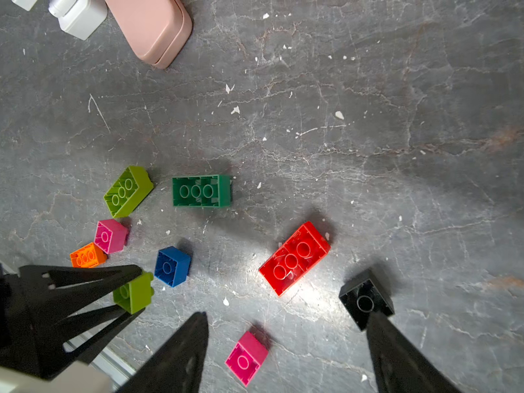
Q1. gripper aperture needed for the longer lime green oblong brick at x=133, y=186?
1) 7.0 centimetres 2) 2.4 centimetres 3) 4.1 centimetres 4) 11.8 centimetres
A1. 3

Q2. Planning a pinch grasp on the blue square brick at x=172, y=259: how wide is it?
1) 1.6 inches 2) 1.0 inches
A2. 1

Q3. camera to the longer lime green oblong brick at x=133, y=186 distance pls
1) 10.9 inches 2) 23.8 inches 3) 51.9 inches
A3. 1

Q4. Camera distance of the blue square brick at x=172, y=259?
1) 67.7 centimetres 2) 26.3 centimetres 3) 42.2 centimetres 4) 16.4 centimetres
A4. 2

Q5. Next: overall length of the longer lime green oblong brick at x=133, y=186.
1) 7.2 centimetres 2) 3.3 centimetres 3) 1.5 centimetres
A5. 1

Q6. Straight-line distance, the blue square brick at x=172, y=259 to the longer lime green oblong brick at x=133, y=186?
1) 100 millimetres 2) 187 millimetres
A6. 1

